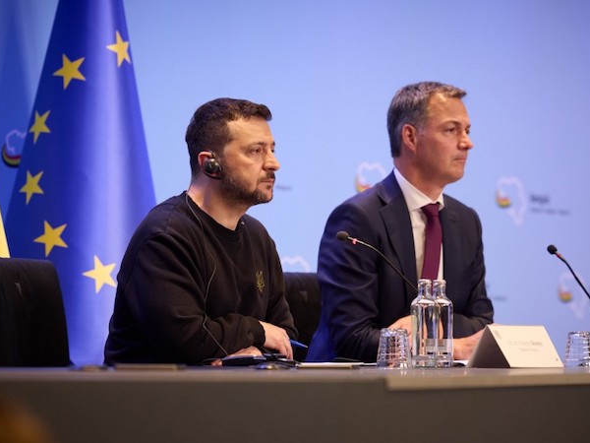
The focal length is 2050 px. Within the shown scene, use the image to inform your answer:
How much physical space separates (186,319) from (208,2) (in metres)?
3.94

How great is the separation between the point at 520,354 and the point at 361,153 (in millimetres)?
5067

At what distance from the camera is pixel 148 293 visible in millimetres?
6010

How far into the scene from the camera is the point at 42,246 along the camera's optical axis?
324 inches

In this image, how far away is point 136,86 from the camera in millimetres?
8707

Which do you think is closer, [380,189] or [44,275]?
[44,275]

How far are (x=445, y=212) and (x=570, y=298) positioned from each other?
12.0ft

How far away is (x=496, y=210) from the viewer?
10924 mm

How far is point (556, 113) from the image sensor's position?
11.6m

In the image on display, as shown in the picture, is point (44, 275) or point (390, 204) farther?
point (390, 204)

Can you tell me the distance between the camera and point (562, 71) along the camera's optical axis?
463 inches

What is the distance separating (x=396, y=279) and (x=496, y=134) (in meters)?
3.79

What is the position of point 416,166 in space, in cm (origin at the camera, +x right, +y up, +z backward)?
(47, 21, -801)

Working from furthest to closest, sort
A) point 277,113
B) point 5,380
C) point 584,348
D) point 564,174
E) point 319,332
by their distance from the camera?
point 564,174 > point 277,113 > point 319,332 > point 584,348 > point 5,380

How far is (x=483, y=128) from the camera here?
10956 mm

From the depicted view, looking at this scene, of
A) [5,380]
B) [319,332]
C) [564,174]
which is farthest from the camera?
[564,174]

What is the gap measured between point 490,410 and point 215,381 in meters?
0.80

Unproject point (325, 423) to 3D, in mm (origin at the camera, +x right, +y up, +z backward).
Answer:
(48, -310, -3146)

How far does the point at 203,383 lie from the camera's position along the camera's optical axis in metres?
2.99

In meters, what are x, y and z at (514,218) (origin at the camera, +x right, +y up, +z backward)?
(1.19, 0.02, -11.05)

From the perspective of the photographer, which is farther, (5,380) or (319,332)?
(319,332)

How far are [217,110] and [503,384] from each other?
3.43 m

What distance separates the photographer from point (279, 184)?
31.9 feet
